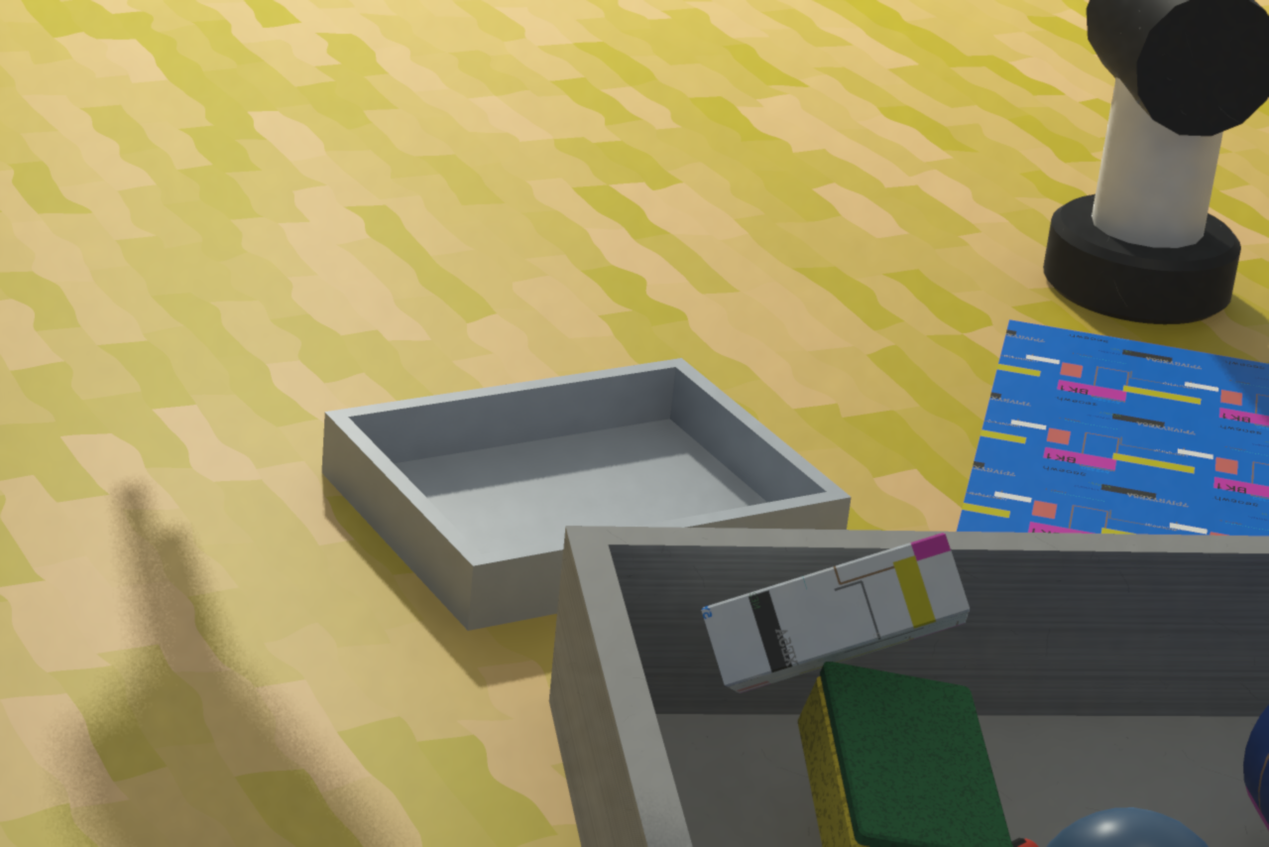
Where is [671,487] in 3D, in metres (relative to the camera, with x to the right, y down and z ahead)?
(0.016, 0.028, 1.277)

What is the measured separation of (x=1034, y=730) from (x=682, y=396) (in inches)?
10.68

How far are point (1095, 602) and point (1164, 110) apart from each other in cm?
40.8

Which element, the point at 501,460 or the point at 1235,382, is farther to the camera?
the point at 1235,382

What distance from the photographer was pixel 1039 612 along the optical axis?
1114 millimetres

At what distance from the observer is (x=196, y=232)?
148.6cm

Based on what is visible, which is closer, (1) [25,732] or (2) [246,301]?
(1) [25,732]

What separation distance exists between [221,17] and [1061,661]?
845 millimetres

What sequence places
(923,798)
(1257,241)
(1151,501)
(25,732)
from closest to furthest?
(923,798) < (25,732) < (1151,501) < (1257,241)

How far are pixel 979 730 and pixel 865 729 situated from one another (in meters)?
0.04

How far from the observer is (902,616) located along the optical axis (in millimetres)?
987

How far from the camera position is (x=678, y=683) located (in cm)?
110.5

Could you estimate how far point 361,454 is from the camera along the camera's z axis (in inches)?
48.23

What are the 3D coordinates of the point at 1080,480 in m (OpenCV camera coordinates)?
(0.193, 0.025, 1.284)

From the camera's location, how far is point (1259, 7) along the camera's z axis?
1.43 metres

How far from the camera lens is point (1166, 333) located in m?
1.49

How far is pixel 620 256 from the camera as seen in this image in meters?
1.51

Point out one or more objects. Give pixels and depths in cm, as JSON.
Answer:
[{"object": "tray", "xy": [557, 466], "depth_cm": 128.5}]
